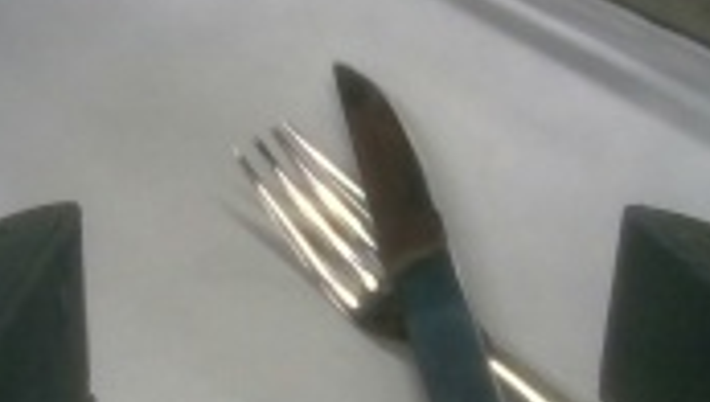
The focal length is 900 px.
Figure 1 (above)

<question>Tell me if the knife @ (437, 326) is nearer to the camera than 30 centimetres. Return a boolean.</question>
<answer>True</answer>
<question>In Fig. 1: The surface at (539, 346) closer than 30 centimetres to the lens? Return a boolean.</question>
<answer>True</answer>
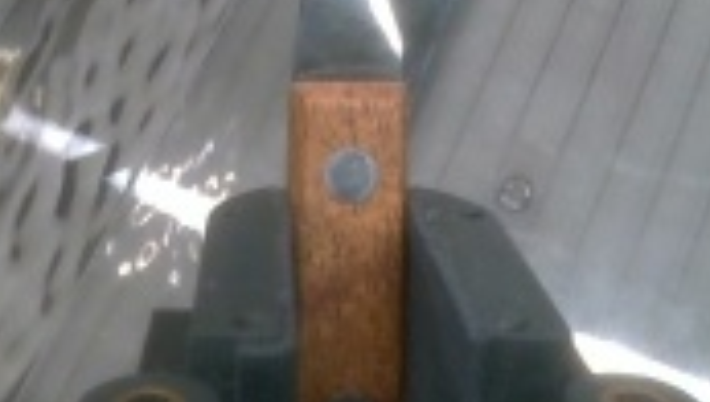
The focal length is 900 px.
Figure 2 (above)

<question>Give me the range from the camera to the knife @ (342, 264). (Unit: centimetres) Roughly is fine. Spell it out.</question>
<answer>Eight centimetres.</answer>
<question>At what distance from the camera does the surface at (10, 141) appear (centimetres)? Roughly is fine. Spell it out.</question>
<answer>Thirteen centimetres.</answer>
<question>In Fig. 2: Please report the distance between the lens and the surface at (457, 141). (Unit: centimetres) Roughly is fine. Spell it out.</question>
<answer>Nineteen centimetres.</answer>
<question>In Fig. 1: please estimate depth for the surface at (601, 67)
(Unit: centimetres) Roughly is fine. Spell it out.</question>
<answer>Twenty-three centimetres.</answer>
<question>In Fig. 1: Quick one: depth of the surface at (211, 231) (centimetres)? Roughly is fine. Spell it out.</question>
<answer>Twenty-one centimetres.</answer>
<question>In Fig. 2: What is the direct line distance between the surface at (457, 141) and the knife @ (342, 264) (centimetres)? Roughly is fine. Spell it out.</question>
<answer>Eleven centimetres.</answer>
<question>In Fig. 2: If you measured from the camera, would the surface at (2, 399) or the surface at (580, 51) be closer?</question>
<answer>The surface at (2, 399).</answer>
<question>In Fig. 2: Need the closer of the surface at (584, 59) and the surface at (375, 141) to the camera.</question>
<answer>The surface at (375, 141).</answer>
